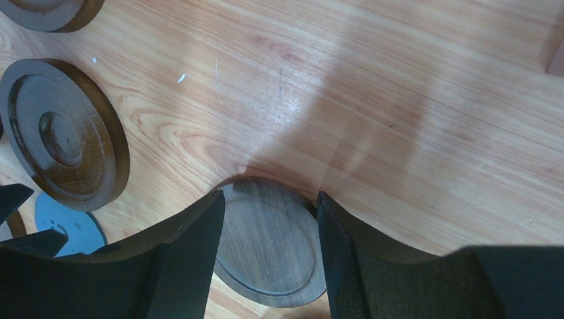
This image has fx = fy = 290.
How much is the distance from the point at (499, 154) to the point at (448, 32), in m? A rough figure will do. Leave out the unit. 0.05
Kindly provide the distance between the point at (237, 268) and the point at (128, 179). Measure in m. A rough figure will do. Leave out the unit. 0.10
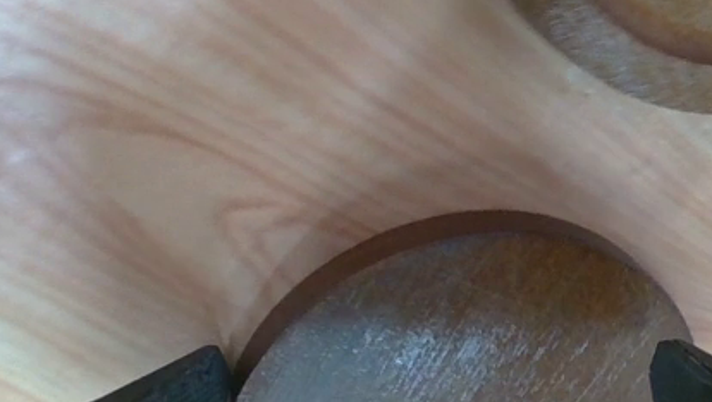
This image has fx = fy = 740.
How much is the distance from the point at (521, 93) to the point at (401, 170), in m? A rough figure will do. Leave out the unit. 0.03
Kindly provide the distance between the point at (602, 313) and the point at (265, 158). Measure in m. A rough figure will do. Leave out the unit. 0.08
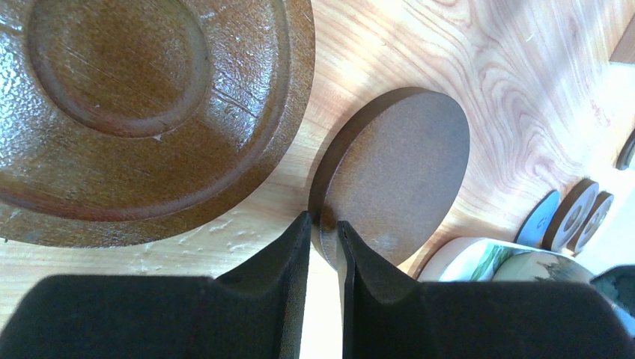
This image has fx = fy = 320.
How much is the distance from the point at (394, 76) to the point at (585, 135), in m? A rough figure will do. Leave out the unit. 0.32
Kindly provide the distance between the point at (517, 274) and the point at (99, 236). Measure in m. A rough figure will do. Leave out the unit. 0.35
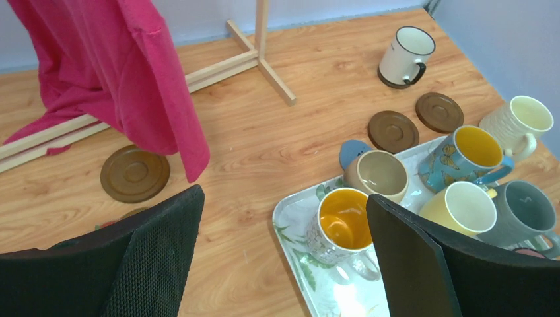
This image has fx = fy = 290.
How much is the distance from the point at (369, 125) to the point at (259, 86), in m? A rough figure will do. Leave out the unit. 0.25
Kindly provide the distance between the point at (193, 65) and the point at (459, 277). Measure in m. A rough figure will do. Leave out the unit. 0.66
